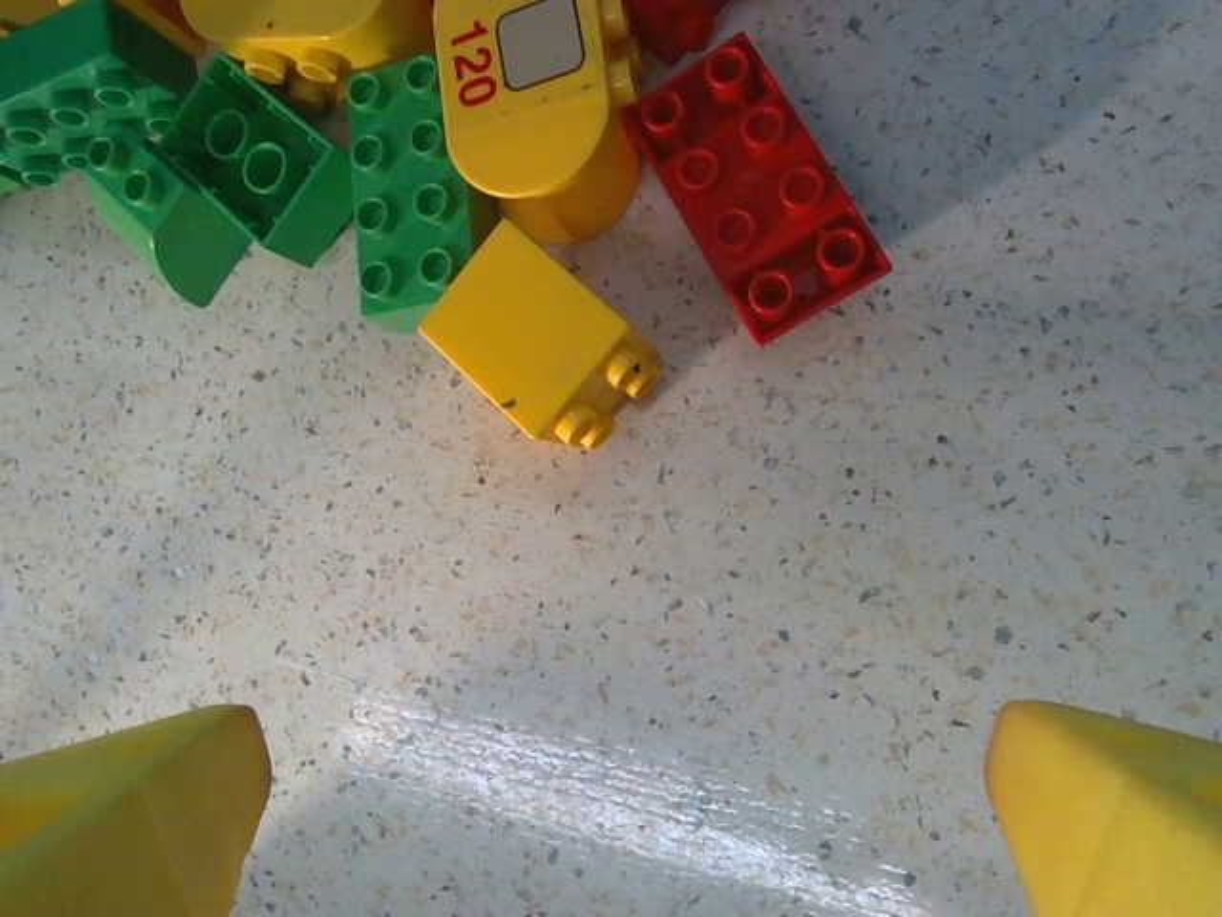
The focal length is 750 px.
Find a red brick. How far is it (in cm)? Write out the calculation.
Location: (766, 182)
Opposite edges: (682, 73), (826, 308)
Size in the image = √((826 - 682)² + (308 - 73)²) = 276 px
True size ≈ 6.3 cm
Distance = focal length · true size / size in the image = 750 · 6.3 / 276 = 17.1 cm
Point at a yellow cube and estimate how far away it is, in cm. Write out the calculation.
Location: (524, 344)
Opposite edges: (459, 275), (616, 412)
Size in the image = √((616 - 459)² + (412 - 275)²) = 208 px
True size ≈ 4.7 cm
Distance = focal length · true size / size in the image = 750 · 4.7 / 208 = 16.9 cm
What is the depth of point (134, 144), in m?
0.195
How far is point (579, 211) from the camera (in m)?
0.175
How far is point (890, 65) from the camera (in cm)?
17.3
